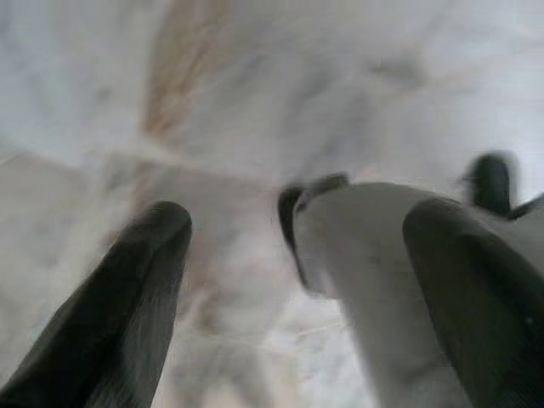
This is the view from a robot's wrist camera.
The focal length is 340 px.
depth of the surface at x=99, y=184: 636 millimetres.
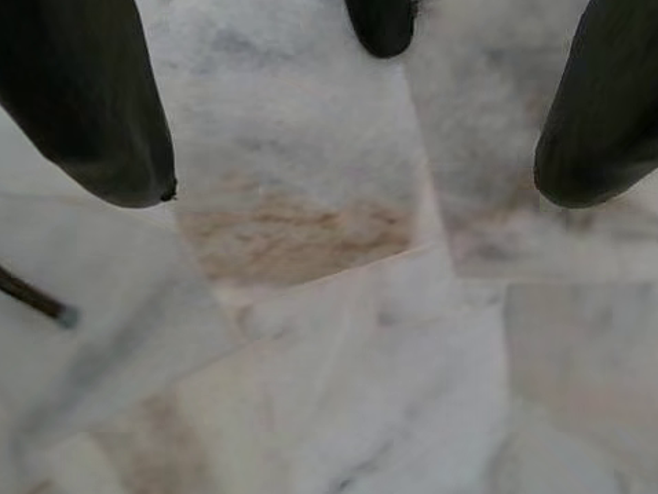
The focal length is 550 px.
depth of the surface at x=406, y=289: 703 millimetres.
